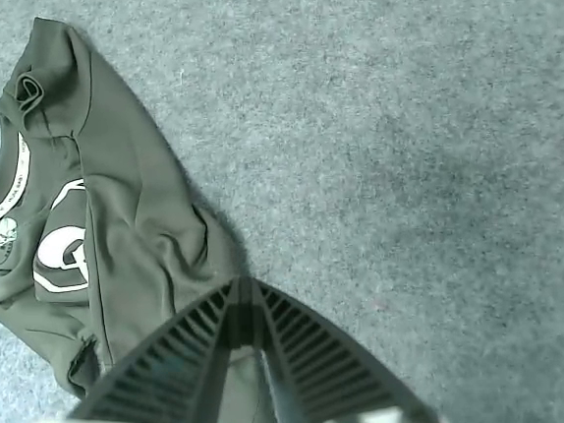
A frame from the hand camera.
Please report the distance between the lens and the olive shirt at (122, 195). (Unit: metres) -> I'd say 0.322 m.
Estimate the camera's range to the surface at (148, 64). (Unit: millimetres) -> Around 356 mm.
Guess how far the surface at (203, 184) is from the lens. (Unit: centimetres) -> About 32.3 cm from the camera.
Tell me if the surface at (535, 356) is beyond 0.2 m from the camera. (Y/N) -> Y
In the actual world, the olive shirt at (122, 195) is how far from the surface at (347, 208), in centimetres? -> Just about 16.2 cm.
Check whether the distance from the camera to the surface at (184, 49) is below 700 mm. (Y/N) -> Y
